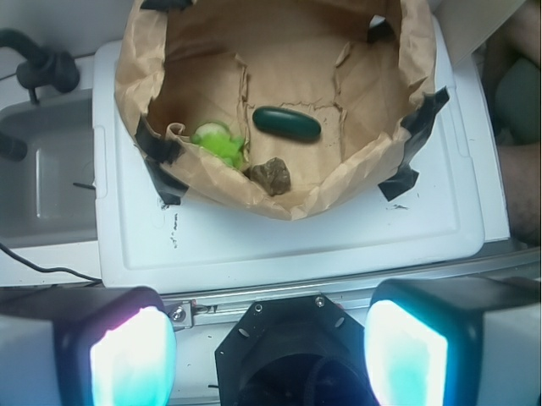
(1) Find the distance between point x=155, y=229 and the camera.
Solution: Approximately 0.29 meters
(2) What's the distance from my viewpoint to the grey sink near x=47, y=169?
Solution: Approximately 0.39 meters
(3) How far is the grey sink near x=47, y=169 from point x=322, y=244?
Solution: Approximately 0.40 meters
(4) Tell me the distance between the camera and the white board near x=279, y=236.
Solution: Approximately 0.29 meters
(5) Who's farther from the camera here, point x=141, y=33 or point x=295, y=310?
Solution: Point x=295, y=310
